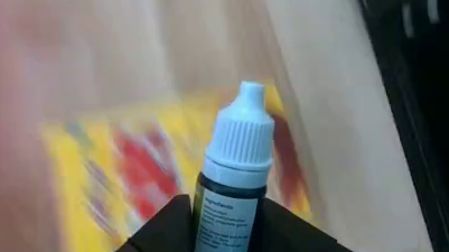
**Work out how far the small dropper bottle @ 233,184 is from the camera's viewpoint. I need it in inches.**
Roughly 3.5 inches.

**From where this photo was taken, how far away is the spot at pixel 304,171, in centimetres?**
The spot at pixel 304,171 sits about 23.3 centimetres away.

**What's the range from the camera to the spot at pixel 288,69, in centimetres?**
Maybe 24.6 centimetres.

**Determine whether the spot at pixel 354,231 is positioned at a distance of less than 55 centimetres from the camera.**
yes

